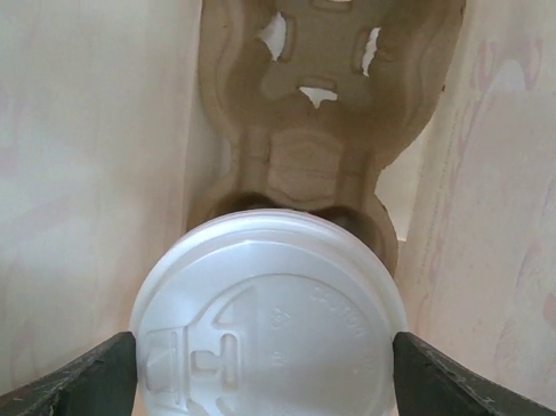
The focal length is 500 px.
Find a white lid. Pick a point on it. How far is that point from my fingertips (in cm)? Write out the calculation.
Where the fingertips would meet: at (265, 345), depth ≈ 14.9 cm
White lid: at (266, 316), depth ≈ 14.1 cm
Ahead = object depth - fingertip depth = 14.1 - 14.9 = -0.8 cm
Right of the fingertips ≈ 0.0 cm
Down from the fingertips ≈ -0.9 cm
Straight-line distance = √(ahead² + right² + down²) = √((-0.8)² + 0.0² + (-0.9)²) = 1.2 cm
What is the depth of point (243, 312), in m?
0.14
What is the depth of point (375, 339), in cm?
14.0
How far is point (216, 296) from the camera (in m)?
0.14
